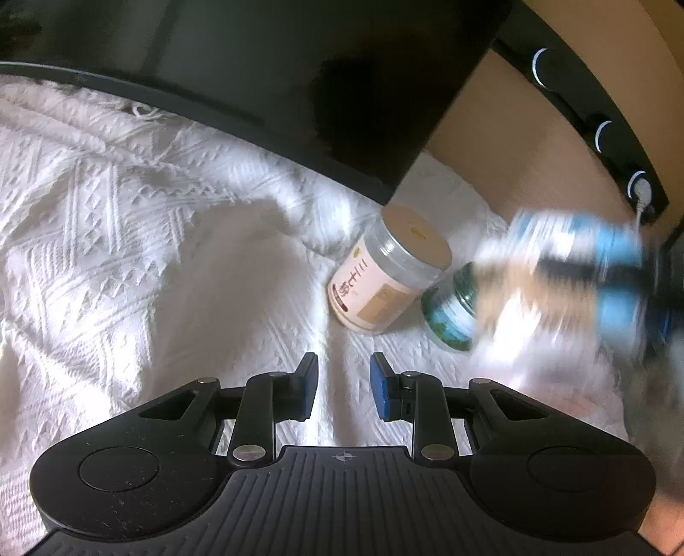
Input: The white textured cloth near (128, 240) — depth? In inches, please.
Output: 7.4 in
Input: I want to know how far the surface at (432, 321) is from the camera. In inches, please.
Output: 12.8 in
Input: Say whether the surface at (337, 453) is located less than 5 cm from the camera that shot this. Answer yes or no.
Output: no
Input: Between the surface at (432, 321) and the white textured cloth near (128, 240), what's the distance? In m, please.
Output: 0.290 m
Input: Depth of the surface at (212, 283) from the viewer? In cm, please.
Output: 23.5 cm
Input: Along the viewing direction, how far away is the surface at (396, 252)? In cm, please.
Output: 24.3 cm
